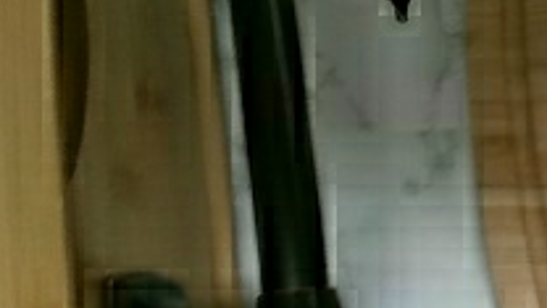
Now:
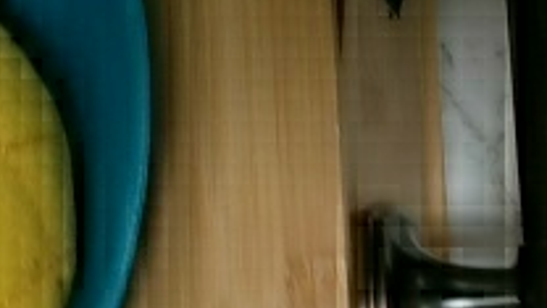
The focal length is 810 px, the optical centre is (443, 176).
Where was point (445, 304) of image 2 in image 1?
out of view
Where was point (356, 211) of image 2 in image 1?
[100, 276]
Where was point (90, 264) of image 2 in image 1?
out of view
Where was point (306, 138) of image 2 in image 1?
[36, 211]
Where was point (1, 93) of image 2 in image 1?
out of view
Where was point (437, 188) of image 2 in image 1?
[227, 265]
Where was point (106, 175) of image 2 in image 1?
out of view
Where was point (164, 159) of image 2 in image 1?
out of view
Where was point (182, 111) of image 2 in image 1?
out of view
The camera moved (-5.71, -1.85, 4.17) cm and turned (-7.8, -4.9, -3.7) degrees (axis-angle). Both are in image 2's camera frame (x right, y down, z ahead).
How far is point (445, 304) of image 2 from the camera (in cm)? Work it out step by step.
Match in image 1: out of view, so can't triangulate
Depth ≈ 20.9 cm
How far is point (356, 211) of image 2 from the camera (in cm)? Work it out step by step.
Match in image 1: (100, 276)
Lens distortion: small
Corrected for the turn = (100, 276) rotated by (7.8, 4.9, 3.7) degrees = (179, 145)
Disparity in x = 179 - 356 = -177 px
Pixels from centre = 179 - 443 = -264 px
Depth = (focal length · move right - pixels from centre · move ahead) / disparity = (810 · (-5.71) - (-264) · 4.17) / (-177) = (-4625.1 - (-1100.88)) / (-177) = -3524.22 / (-177) = 19.9 cm
